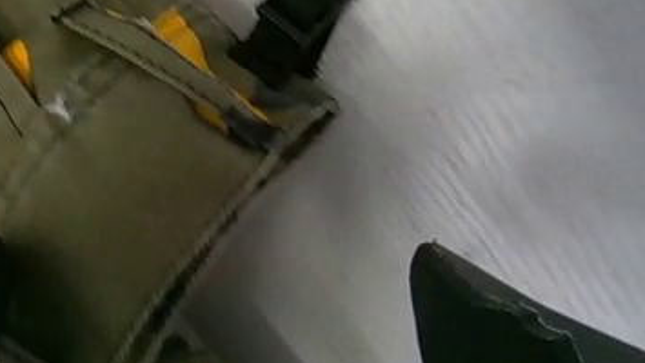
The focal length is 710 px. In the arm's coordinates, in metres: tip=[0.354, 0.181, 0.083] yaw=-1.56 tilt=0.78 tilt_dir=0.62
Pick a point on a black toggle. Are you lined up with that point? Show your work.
Black toggle: pixel (293, 15)
Going straight down, the gripper lands at: (208, 260)
Offset right in the picture ~ -0.006 m, ignoring height (the point only appears right of the landing spot because of the viewpoint)
Offset up in the picture ~ 0.048 m
Picture right, in the arm's axes = (cos(yaw), sin(yaw)) = (cos(-1.56), sin(-1.56)) = (0.011, -1.000)
Picture up, in the arm's axes = (-sin(yaw), cos(yaw)) = (1.000, 0.011)
Move = offset right * picture right + offset up * picture up = -0.006 * (0.011, -1.000) + 0.048 * (1.000, 0.011) = (0.048, 0.007) m
Goal = tip + move = (0.354, 0.181) + (0.048, 0.007) = (0.402, 0.188) m
Distance to move = sqrt(0.048**2 + 0.007**2) = 0.049 m
Lined up (within 0.02 m)? 0.049 >= 0.02, so no
